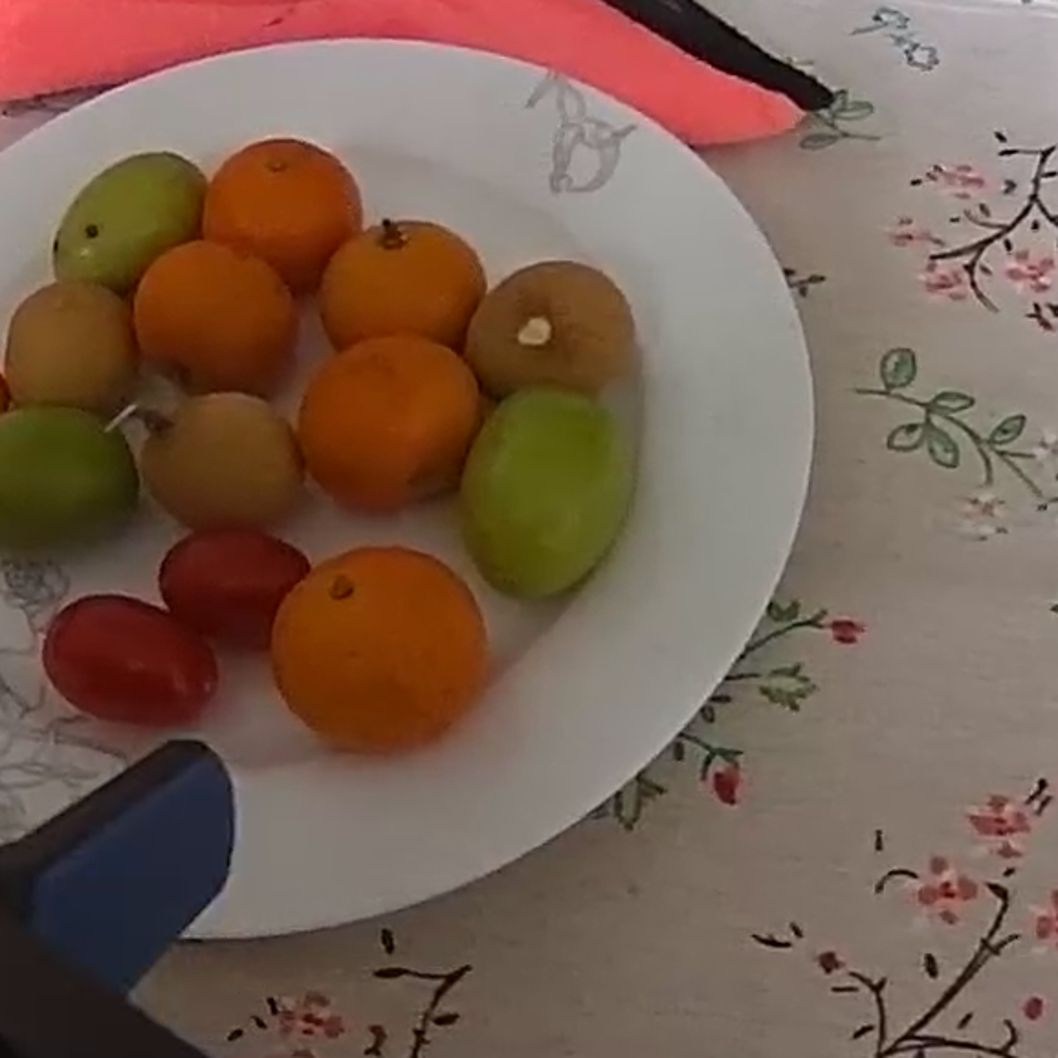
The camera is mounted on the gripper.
Range to the brown kiwi at (554, 325)?
=> approx. 23.5 cm
How wide is the brown kiwi at (554, 325), so I know how far to open the claw?
=> approx. 2.9 cm
